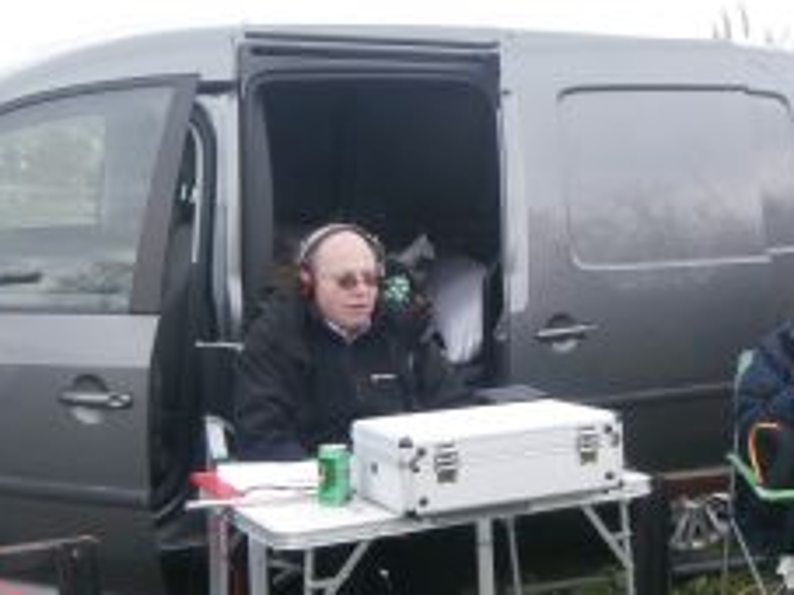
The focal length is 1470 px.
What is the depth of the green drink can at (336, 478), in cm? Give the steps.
Endpoints: (333, 443), (335, 505)
Actual span ≈ 13.8 cm
Span in pixels = √((335 - 333)² + (505 - 443)²) = 62 px
Depth = focal length × actual span / span in pixels = 1470 × 13.8 / 62 = 327.2 cm
